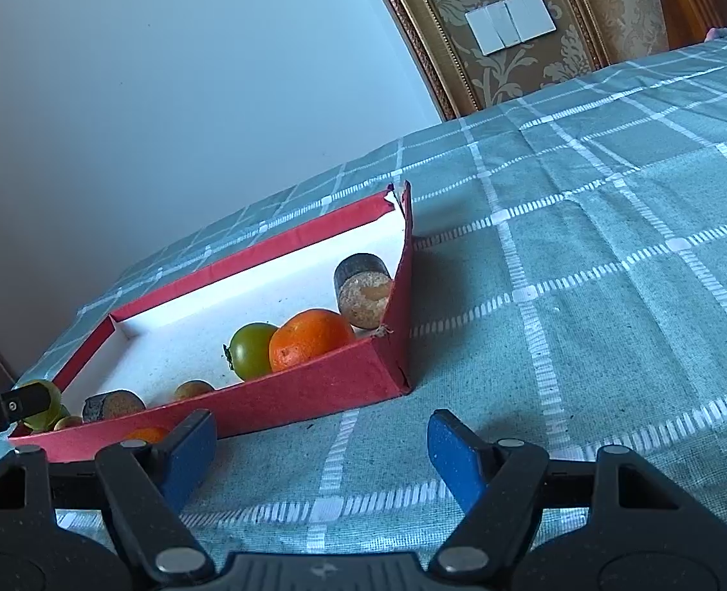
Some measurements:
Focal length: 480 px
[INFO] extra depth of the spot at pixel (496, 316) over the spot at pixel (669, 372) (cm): 7.9
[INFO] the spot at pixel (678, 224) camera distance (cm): 22.0
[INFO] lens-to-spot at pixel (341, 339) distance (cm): 23.0
